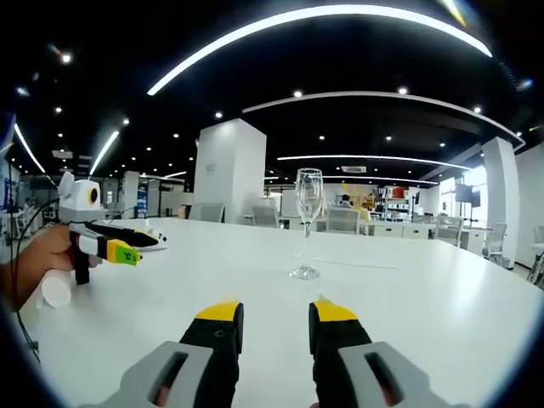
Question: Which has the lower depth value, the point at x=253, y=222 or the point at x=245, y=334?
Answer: Of the point at x=253, y=222 and the point at x=245, y=334, the one in front from the camera's view is the point at x=245, y=334.

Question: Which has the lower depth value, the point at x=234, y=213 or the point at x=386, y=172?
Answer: Of the point at x=234, y=213 and the point at x=386, y=172, the one in front from the camera's view is the point at x=234, y=213.

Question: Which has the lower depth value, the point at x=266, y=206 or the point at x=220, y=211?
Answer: Of the point at x=266, y=206 and the point at x=220, y=211, the one in front from the camera's view is the point at x=220, y=211.

